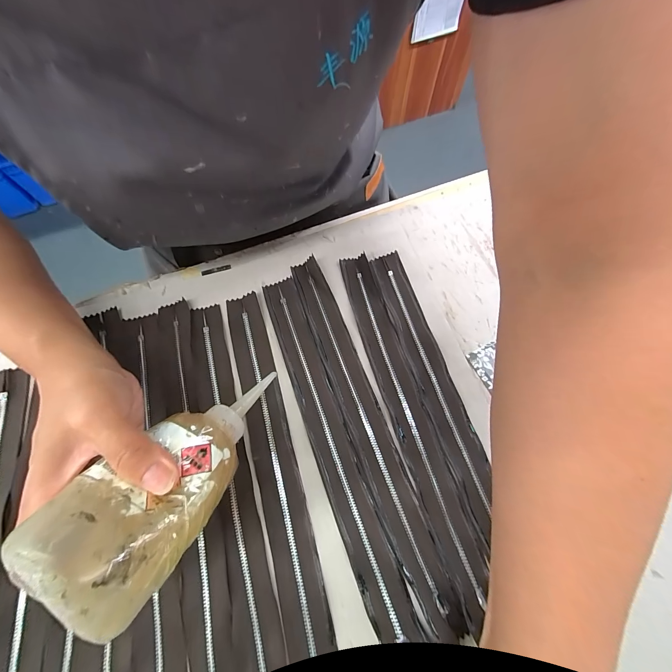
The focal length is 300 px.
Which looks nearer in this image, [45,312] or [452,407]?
[45,312]

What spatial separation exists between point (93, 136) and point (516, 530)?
0.955 ft

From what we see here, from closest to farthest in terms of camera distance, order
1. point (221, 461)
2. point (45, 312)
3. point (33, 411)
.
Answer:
point (221, 461) → point (45, 312) → point (33, 411)

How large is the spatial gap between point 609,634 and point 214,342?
0.953 ft

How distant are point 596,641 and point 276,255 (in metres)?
0.323

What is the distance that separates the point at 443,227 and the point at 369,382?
0.638 feet

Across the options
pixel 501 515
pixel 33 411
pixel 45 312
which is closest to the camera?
pixel 501 515

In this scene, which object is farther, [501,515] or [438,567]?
[438,567]

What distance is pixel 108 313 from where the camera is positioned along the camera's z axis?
27.4cm

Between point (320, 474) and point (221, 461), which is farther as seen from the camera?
point (320, 474)

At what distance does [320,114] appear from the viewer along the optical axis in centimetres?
18.2

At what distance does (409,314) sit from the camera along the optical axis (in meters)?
0.288

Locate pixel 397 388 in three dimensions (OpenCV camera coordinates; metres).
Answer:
(0.055, 0.046, 0.263)

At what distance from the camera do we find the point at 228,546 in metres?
0.216

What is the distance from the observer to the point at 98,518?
0.135 m

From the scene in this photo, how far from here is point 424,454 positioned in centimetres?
24.3

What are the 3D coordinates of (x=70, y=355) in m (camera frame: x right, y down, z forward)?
(-0.167, 0.012, 0.186)

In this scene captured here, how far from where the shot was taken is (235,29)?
0.413ft

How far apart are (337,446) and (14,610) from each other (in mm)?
239

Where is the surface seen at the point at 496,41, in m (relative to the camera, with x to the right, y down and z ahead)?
(0.064, -0.117, 0.117)

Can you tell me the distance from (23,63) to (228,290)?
182mm

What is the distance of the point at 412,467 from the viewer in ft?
0.782

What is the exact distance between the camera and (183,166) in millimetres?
181
